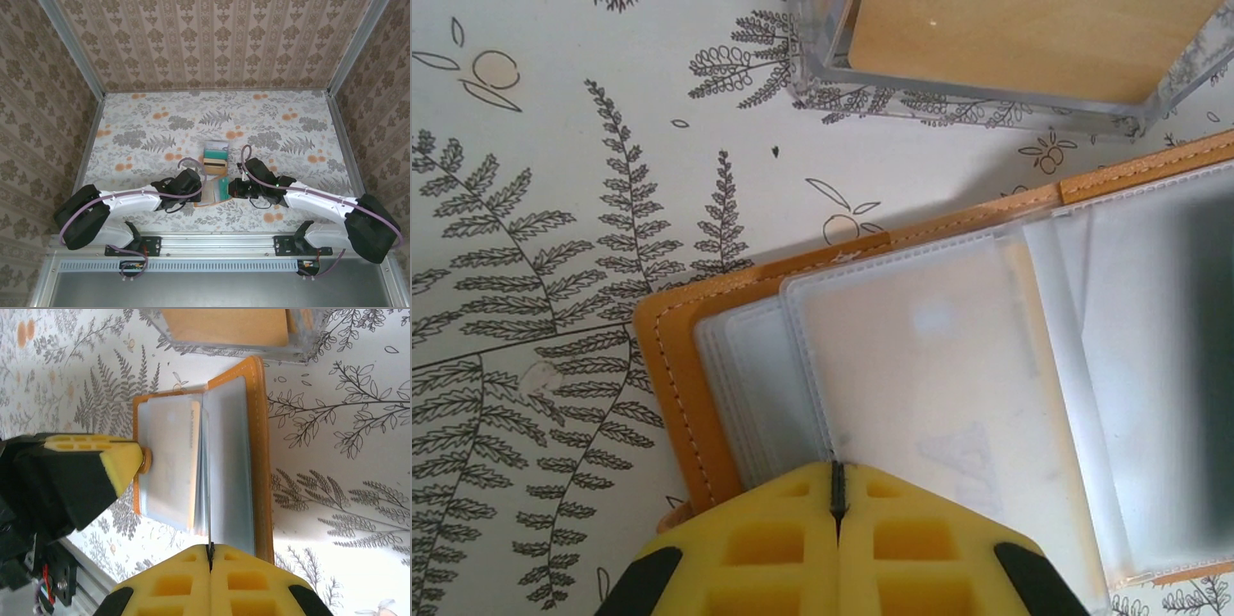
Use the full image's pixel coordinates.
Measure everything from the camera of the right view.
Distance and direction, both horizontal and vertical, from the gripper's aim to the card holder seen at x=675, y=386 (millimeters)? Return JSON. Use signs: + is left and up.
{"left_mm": 31, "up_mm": 16}
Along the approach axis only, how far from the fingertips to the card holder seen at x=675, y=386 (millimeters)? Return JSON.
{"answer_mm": 11}
